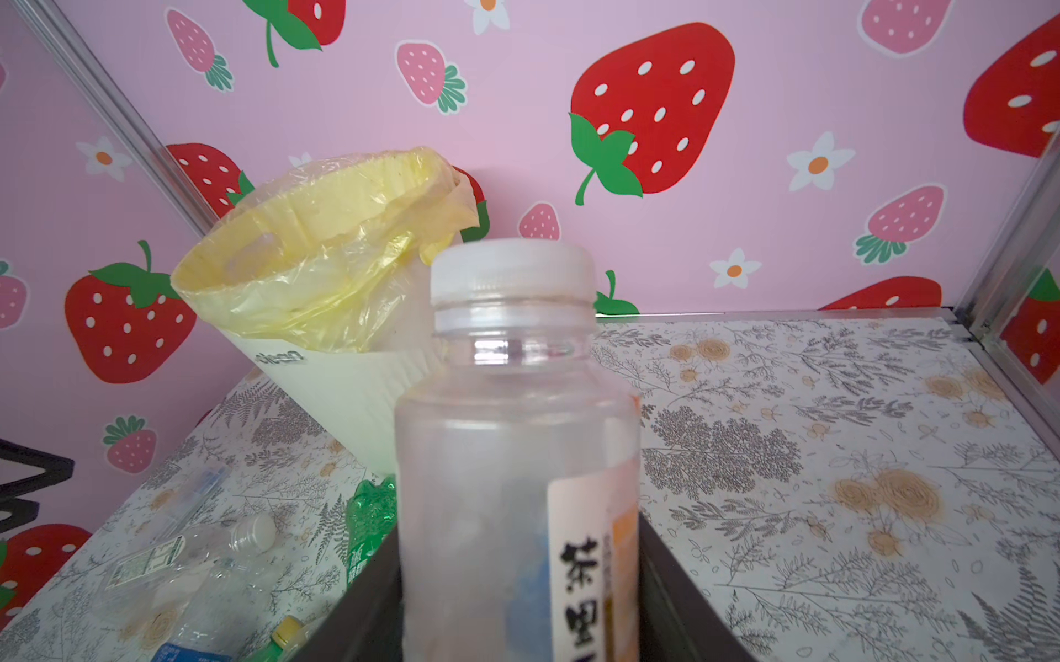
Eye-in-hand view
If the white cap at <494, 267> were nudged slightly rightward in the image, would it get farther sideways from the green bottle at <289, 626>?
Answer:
yes
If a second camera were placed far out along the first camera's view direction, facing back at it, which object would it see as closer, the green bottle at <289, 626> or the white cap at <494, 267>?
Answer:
the green bottle
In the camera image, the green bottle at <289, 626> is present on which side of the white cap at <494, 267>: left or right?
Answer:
left
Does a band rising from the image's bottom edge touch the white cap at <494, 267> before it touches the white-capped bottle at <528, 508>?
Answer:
no
